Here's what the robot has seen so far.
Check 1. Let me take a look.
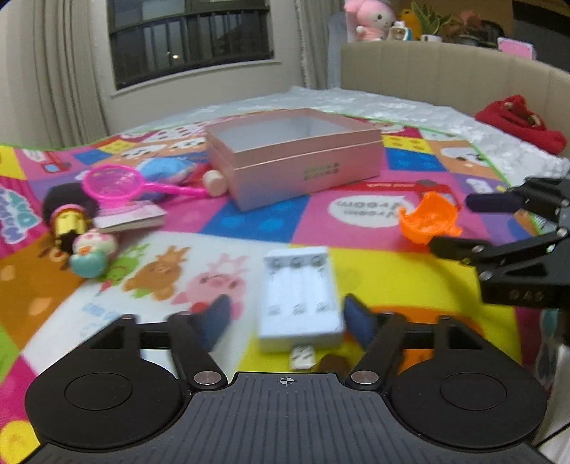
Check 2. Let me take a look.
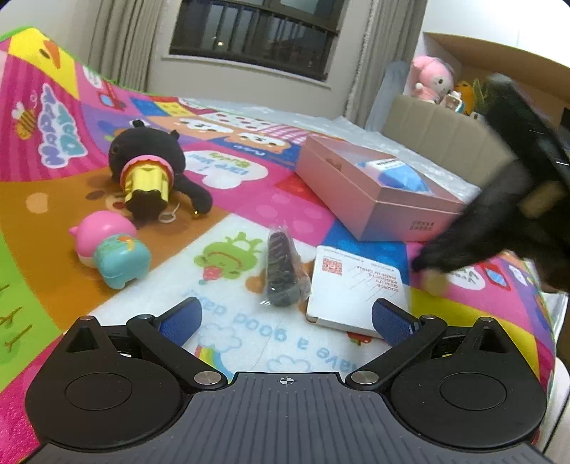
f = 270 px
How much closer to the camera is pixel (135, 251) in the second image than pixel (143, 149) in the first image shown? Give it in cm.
45.3 cm
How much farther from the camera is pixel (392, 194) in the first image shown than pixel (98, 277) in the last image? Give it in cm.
13.7 cm
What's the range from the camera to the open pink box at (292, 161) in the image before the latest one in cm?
Roughly 27.8 cm
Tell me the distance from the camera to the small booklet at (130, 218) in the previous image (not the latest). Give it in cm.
Roughly 25.3 cm
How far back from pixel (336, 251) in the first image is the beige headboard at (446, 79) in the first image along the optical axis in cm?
Roughly 68.6 cm
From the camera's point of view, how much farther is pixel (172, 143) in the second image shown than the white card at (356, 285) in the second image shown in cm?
Roughly 6.1 cm
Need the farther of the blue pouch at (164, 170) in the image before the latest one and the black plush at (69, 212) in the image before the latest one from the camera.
The blue pouch
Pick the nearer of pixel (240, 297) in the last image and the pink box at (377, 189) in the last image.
Pixel (240, 297) in the last image
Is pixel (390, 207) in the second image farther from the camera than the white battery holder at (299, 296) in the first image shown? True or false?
True
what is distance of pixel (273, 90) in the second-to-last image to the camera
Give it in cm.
Roughly 214.9 cm
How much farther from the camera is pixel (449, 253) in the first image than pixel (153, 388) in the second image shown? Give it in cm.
11.2 cm
